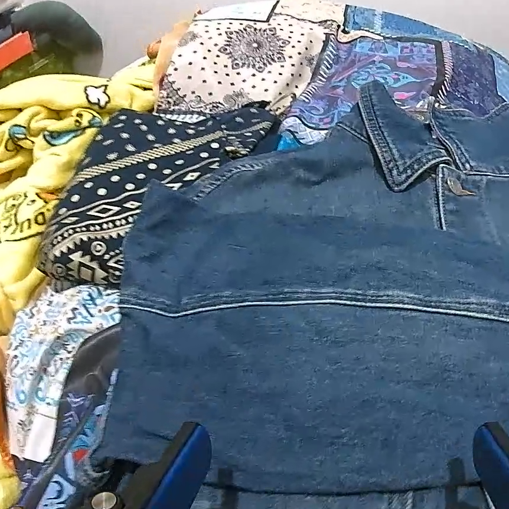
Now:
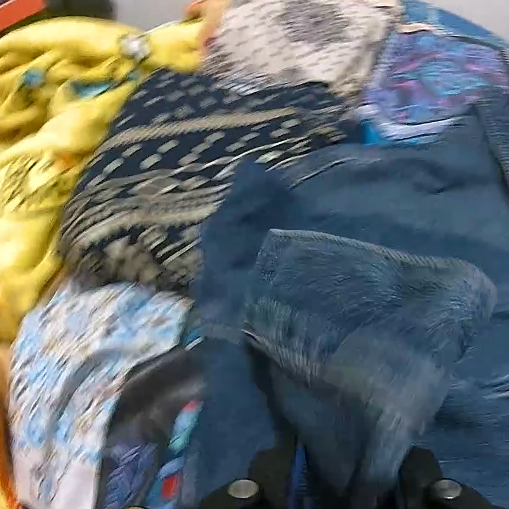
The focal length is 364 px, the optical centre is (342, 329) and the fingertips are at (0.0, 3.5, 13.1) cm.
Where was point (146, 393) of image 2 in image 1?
[92, 358]
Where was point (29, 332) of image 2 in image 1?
[21, 323]
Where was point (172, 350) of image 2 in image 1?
[112, 326]
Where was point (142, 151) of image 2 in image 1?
[97, 183]
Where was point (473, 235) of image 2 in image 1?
[342, 214]
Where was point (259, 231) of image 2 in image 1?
[164, 235]
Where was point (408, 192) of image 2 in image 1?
[292, 187]
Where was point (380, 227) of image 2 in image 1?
[262, 218]
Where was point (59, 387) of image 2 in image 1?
[37, 361]
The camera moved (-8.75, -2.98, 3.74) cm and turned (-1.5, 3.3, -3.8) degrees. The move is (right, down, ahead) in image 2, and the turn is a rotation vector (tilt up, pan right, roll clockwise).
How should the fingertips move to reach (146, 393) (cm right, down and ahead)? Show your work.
Match in image 1: (92, 358)
Lens distortion: too large to triangulate
Depth by eye ≈ 16.3 cm
Right of the camera ≈ -9.9 cm
Down from the camera ≈ 3.2 cm
Offset = (right, down, depth) - fingertips = (-9.9, 3.2, 16.3) - (0.0, 3.5, 13.1) = (-9.9, -0.3, 3.2) cm
Is that point where the fingertips would close? no
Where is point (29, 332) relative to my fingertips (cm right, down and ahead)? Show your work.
Match in image 1: (21, 323)
Lens distortion: too large to triangulate
Depth by eye ≈ 16.1 cm
Right of the camera ≈ -19.1 cm
Down from the camera ≈ 0.2 cm
Offset = (right, down, depth) - fingertips = (-19.1, 0.2, 16.1) - (0.0, 3.5, 13.1) = (-19.1, -3.3, 3.0) cm
Is that point where the fingertips would close? no
